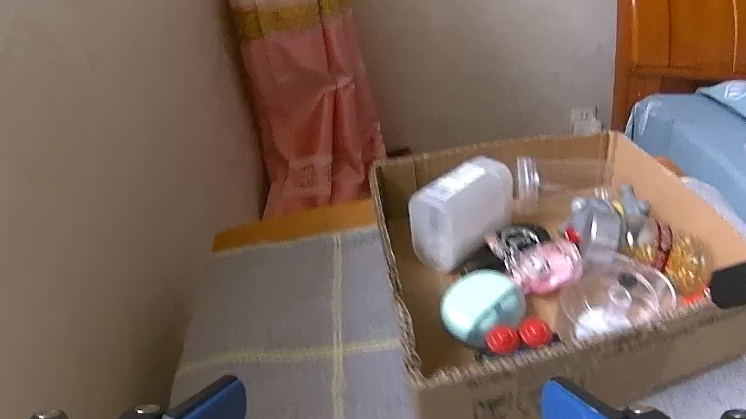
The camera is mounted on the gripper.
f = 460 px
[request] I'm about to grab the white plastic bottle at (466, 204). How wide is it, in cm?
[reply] 5.9
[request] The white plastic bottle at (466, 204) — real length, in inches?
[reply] 3.9
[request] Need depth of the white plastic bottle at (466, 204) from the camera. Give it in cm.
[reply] 33.5
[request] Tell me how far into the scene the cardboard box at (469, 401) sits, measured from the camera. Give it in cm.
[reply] 21.9
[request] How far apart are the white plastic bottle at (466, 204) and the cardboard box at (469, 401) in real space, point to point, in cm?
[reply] 16.3
